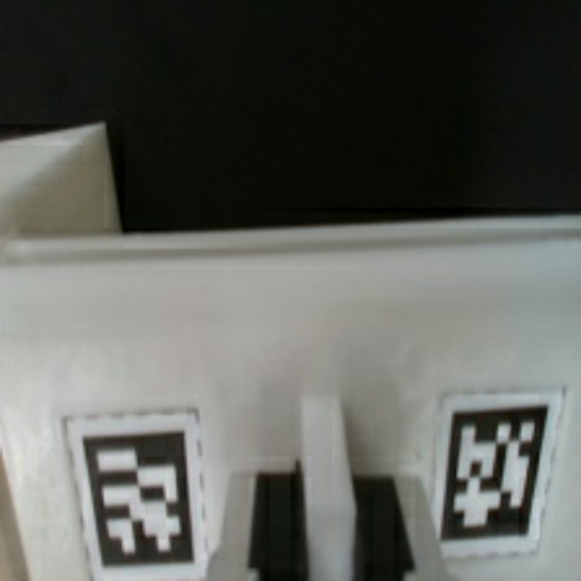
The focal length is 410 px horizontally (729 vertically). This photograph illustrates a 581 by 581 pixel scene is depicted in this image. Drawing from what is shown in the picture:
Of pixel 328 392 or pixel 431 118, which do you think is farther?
pixel 431 118

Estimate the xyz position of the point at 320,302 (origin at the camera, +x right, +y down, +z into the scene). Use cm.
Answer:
(0.6, 0.2, 10.0)

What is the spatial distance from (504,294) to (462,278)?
0.036ft

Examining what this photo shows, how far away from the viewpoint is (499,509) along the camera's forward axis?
0.385ft

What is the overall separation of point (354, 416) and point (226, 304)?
38mm

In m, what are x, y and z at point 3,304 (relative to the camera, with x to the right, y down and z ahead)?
(-0.069, 0.003, 0.098)

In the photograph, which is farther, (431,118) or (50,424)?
(431,118)

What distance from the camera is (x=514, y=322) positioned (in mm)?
103

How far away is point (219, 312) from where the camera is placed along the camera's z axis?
100mm

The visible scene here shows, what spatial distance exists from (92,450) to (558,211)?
0.482 feet

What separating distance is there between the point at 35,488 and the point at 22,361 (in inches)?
0.89

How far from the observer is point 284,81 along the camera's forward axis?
0.411 ft

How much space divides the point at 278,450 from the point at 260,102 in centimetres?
5.9

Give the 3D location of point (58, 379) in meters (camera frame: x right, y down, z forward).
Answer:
(-0.059, 0.013, 0.103)

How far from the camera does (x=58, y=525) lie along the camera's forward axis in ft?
0.38

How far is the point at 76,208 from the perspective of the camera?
12.3 cm

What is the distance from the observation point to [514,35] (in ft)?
0.40

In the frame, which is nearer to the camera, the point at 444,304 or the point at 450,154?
the point at 444,304

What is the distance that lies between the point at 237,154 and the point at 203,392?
0.05 meters

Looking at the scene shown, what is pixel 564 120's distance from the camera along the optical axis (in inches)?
5.03

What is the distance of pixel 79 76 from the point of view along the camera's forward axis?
125 millimetres
